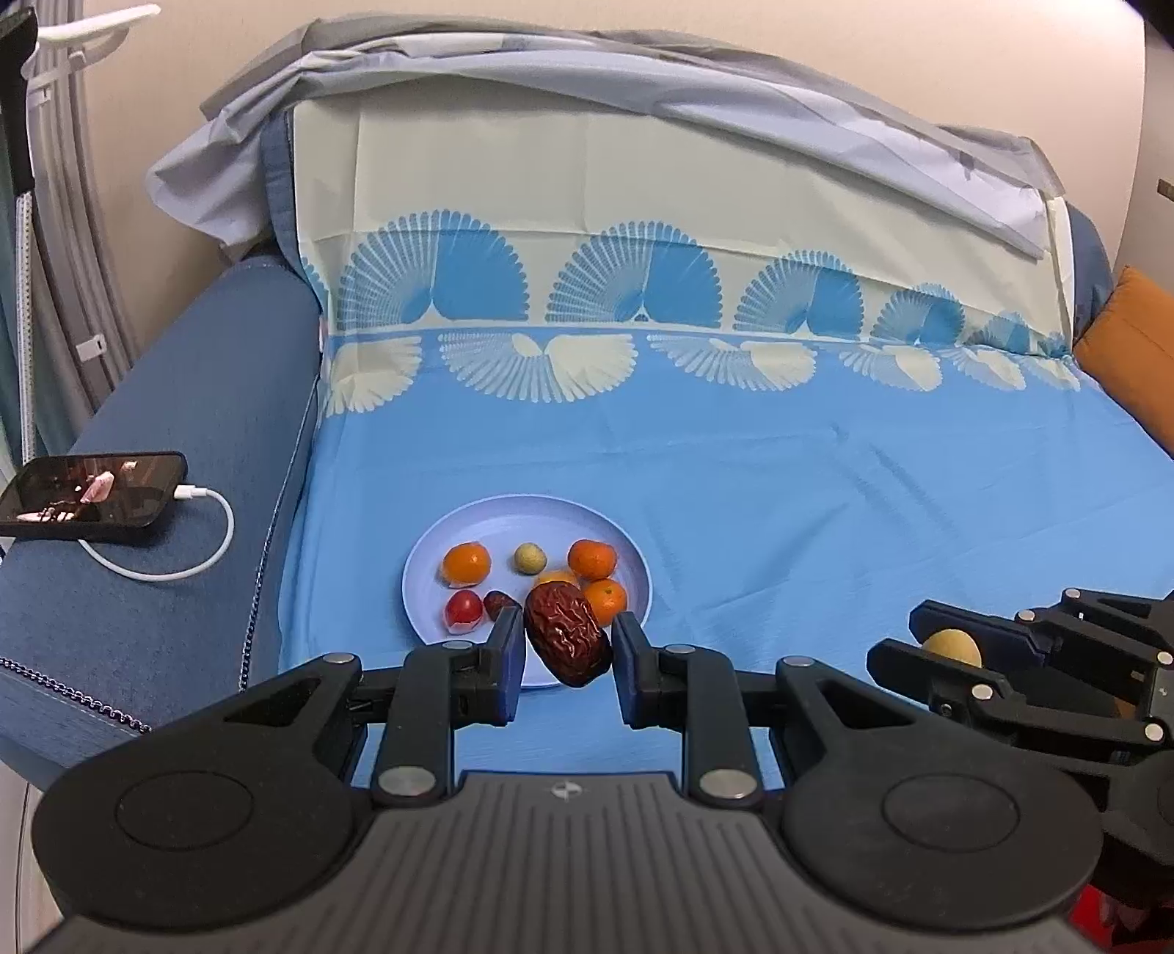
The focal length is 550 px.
Edge to edge, how wide is the wrinkled dark red date seen at (569,641) (centimeters)? Roughly is fine. 2 cm
Based on this photo, what's the distance between the blue cloth seen at (792,521) and the wrinkled dark red date seen at (569,641) (centimeters)? Roughly is fine. 45 cm
Of the two, the pale lilac plate seen at (507,521) and the wrinkled dark red date seen at (569,641), which one is farther back? The pale lilac plate
